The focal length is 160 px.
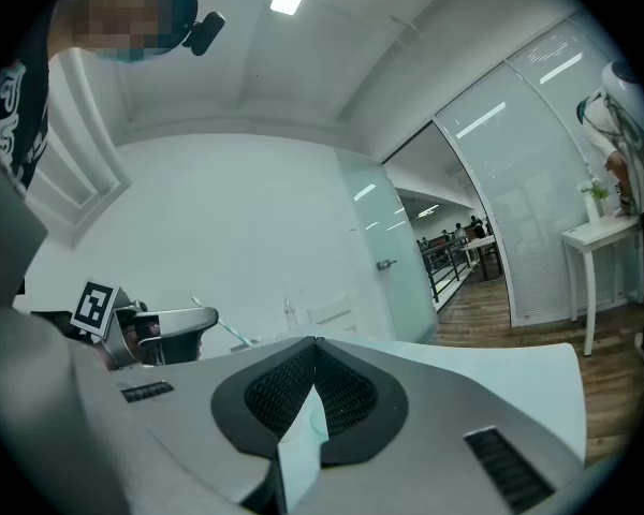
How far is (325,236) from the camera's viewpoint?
51.14 inches

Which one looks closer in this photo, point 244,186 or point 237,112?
point 244,186

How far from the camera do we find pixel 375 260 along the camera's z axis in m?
1.419

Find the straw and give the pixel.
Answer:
(234,332)

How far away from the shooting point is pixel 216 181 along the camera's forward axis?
995 mm

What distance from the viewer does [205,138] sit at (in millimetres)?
1020

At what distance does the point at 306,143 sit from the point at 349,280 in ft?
4.803

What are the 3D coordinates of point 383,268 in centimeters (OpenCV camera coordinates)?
(52.8, 9.8, 134.1)

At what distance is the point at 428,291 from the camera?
1.684m

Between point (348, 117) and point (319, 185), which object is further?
point (348, 117)

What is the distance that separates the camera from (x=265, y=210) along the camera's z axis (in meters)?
1.120

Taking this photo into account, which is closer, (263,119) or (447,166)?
(263,119)

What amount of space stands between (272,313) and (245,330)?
7.72 inches

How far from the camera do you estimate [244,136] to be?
1.192 meters

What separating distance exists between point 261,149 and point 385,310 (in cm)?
184.2

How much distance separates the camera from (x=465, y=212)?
3.158 metres

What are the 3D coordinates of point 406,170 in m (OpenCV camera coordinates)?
(1.294, -1.329, 2.141)

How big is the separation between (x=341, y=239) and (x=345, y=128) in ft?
7.021
